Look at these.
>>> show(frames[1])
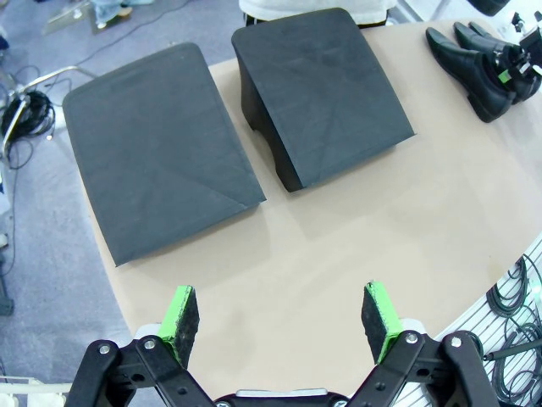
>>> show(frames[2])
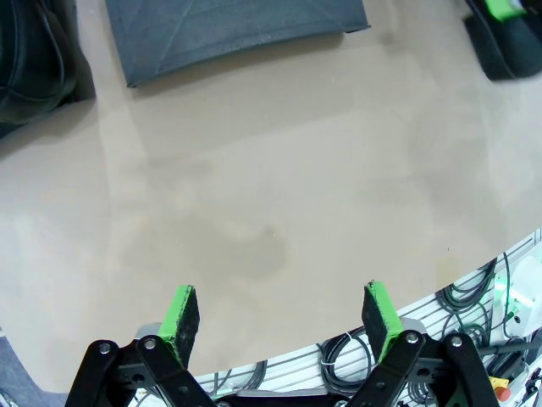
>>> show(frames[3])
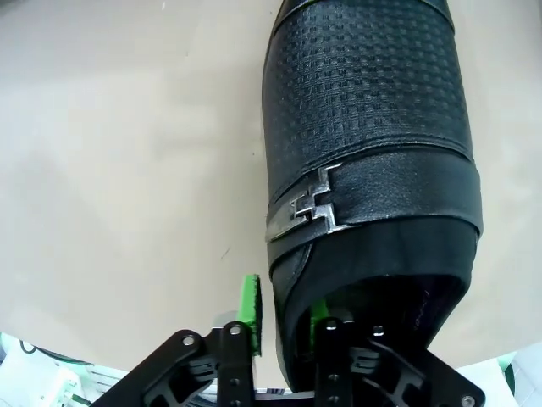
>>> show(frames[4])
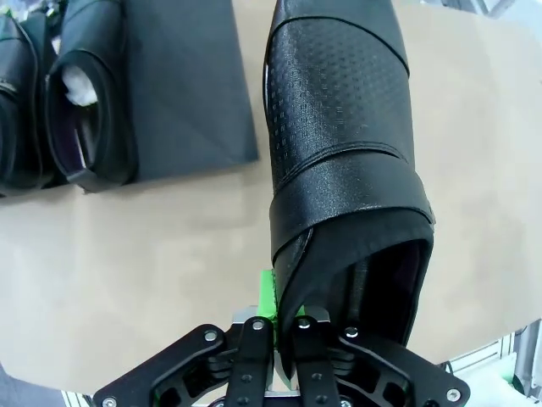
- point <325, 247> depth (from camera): 10.4 cm
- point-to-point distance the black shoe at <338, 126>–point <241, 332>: 9.0 cm
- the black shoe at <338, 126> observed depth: 12.1 cm
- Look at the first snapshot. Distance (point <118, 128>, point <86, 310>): 116.0 cm
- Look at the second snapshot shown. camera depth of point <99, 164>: 27.0 cm
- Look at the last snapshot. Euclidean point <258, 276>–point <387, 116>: 28.5 cm
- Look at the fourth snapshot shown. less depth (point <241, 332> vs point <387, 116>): Point <241, 332>
